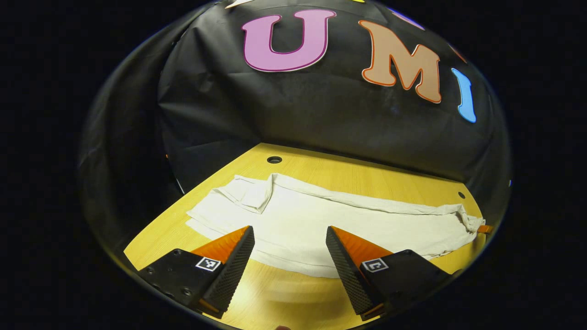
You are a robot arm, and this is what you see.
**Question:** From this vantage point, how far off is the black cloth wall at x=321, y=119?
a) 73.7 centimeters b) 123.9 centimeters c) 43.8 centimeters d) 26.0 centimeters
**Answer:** c

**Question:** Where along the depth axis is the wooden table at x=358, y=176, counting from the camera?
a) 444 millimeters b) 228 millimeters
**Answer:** a

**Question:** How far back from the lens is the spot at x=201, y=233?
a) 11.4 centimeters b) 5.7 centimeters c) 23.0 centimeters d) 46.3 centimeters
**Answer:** c

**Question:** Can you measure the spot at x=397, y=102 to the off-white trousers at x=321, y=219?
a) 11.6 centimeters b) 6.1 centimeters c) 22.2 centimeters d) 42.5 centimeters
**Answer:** d

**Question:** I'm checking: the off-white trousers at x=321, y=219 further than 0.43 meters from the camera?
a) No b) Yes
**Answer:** a

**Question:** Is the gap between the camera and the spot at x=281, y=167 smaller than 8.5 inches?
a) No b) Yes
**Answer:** a

